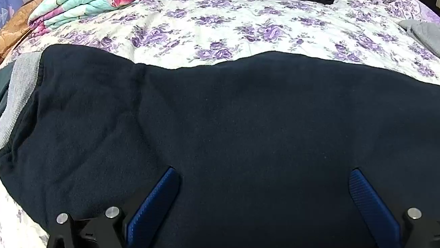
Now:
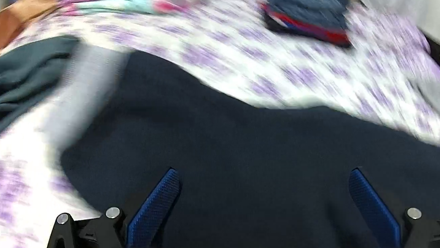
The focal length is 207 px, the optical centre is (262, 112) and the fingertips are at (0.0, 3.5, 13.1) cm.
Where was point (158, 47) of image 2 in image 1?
[109, 38]
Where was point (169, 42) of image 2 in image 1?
[121, 31]
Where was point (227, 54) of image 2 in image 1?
[182, 28]
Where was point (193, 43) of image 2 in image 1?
[147, 26]
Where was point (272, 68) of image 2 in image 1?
[232, 32]
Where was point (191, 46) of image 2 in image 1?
[144, 29]
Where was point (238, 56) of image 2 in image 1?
[194, 28]
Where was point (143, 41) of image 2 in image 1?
[96, 36]
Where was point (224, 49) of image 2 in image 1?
[180, 24]
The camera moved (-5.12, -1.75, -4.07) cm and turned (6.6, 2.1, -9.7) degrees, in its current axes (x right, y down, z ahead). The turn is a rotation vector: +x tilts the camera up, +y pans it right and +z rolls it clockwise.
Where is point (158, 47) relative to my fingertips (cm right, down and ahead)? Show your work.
Same point in image 1: (109, 38)
Lens distortion: too large to triangulate
Depth ≈ 25.5 cm
Right of the camera ≈ -14.7 cm
Down from the camera ≈ -9.2 cm
Offset = (right, down, depth) - fingertips = (-14.7, -9.2, 25.5) - (0.0, 3.5, 13.1) = (-14.7, -12.7, 12.4) cm
Is that point where the fingertips would close? no
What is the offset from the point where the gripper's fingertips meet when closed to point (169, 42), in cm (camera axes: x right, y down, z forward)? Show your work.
Same point in image 1: (121, 31)
Lens distortion: too large to triangulate
Depth ≈ 27.4 cm
Right of the camera ≈ -14.0 cm
Down from the camera ≈ -10.3 cm
Offset = (right, down, depth) - fingertips = (-14.0, -10.3, 27.4) - (0.0, 3.5, 13.1) = (-14.0, -13.8, 14.3) cm
Is that point where the fingertips would close? no
